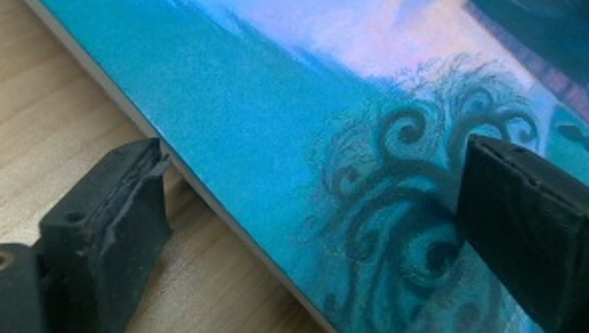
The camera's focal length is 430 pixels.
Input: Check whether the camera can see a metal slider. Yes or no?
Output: no
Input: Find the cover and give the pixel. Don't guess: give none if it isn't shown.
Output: (322, 100)
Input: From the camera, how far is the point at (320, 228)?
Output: 9.1 centimetres
